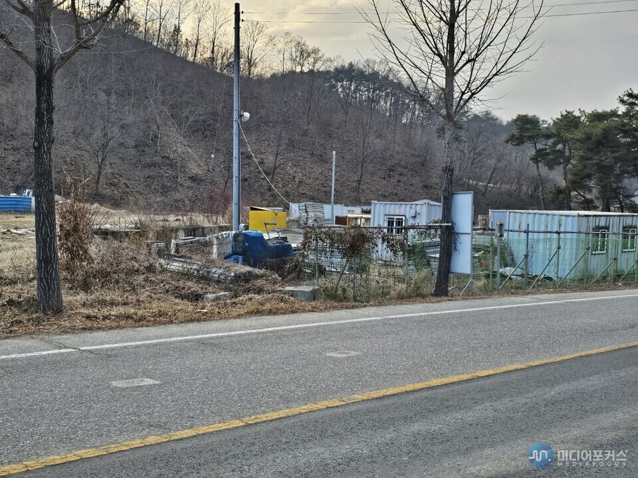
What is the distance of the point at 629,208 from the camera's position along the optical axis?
5550cm

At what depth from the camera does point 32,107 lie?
52.5m

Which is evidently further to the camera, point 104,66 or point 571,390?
point 104,66

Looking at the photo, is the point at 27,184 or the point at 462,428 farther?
the point at 27,184

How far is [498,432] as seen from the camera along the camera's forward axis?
4895 mm

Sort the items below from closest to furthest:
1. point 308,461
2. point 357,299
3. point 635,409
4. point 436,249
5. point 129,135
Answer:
point 308,461 < point 635,409 < point 357,299 < point 436,249 < point 129,135

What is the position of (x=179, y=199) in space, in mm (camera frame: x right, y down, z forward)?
(-12837, -3628, 56031)

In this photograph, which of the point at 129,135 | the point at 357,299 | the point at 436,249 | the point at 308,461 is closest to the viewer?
the point at 308,461

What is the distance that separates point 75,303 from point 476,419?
7.32 m

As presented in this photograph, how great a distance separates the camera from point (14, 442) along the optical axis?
14.3 ft

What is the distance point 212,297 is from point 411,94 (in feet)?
31.4

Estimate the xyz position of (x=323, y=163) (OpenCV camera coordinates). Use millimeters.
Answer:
(552, -9643, 78062)

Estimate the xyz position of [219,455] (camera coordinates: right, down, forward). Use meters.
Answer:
(-0.70, 1.51, 4.27)

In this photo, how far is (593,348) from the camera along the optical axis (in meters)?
8.10

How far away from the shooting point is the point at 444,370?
684 cm

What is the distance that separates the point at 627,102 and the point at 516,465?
5532 cm

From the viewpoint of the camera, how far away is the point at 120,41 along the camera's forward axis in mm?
64250

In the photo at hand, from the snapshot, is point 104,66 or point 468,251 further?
point 104,66

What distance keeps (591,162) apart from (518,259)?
3550 cm

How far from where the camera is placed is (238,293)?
12.9m

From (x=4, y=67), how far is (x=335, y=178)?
37.4 metres

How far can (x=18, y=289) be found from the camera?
36.1 feet

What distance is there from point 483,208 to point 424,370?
71.3m
